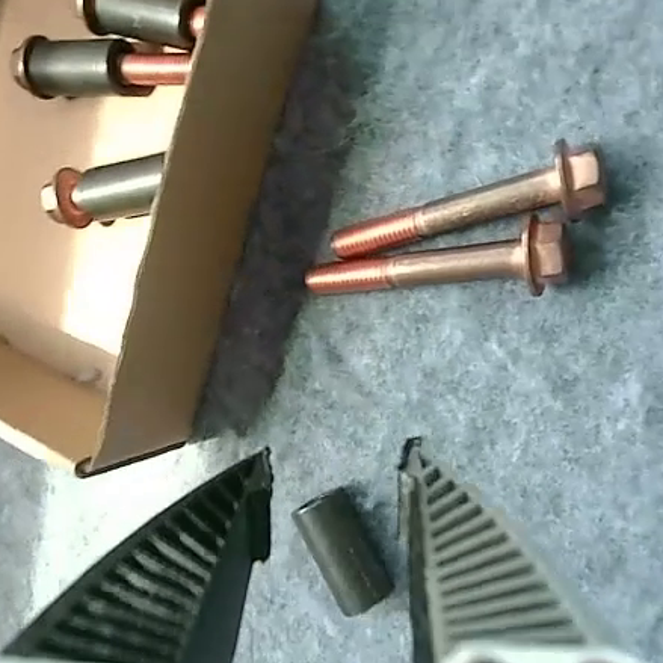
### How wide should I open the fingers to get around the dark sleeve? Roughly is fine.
18 mm

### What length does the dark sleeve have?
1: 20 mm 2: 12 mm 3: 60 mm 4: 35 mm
4

